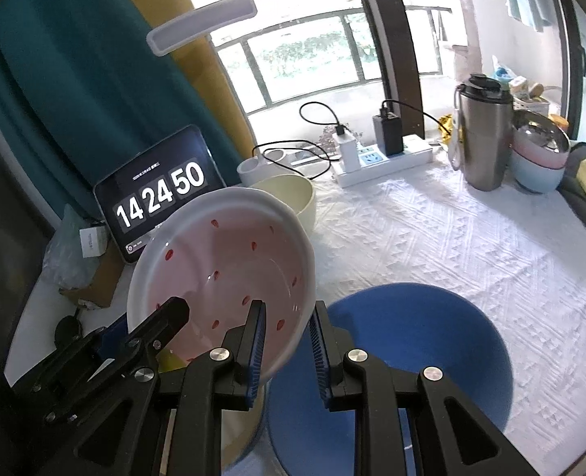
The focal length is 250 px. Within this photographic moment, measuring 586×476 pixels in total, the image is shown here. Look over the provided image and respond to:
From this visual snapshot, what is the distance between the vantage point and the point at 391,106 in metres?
0.506

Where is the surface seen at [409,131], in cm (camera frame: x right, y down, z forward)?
(27.8, -25.3, 51.2)

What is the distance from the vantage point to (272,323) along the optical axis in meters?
0.147

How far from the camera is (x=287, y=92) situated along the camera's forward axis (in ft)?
5.729

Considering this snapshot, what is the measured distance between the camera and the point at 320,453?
127 mm

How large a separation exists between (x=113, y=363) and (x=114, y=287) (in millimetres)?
426

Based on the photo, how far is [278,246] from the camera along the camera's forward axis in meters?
0.153

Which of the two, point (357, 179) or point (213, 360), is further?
point (357, 179)

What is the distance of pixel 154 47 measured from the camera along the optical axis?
0.227 meters

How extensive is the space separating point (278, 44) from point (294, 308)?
1966 mm

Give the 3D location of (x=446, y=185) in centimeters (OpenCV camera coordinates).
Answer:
(24.6, -8.3, 34.0)

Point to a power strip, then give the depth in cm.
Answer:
(383, 161), 39.1 cm

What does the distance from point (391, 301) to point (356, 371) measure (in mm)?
115

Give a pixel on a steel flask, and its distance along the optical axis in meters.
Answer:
(483,134), 0.248 meters

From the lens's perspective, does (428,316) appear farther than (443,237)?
No

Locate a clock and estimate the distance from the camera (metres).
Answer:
(159, 195), 0.407 metres

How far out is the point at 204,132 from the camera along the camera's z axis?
0.403 metres

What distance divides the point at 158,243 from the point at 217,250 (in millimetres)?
42

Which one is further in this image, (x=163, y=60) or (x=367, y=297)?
(x=163, y=60)

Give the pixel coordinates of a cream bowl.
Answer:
(294, 195)

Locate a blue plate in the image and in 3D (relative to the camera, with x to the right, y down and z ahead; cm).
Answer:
[404, 361], at (9.0, 9.9, 17.0)

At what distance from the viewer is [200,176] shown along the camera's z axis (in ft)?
1.368
